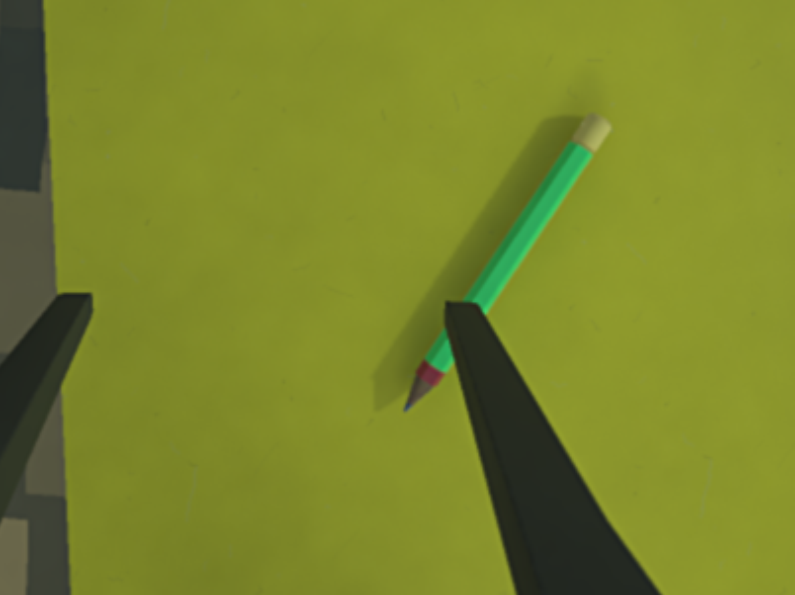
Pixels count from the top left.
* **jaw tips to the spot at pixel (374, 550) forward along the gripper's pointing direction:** 8 centimetres
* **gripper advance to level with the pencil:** 11 centimetres
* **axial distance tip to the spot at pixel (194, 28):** 14 centimetres
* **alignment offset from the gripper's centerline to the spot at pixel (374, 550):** right by 3 centimetres; down by 13 centimetres
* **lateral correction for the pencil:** right by 7 centimetres
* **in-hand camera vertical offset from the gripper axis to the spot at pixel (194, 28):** up by 2 centimetres
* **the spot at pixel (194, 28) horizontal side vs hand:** left
